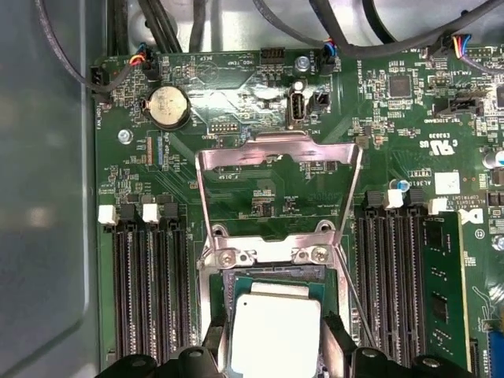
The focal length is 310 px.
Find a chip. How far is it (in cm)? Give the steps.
Pixel: (399, 84)
Opposite edges: (400, 75), (400, 97)
Size in pixels = 97 - 75 = 22 px
Real size ≈ 1.1 cm
Distance from the camera = focal length × real size / size in pixels = 310 × 1.1 / 22 = 15.5 cm
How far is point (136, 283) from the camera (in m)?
0.157
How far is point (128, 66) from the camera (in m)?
0.145
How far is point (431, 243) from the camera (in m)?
0.149
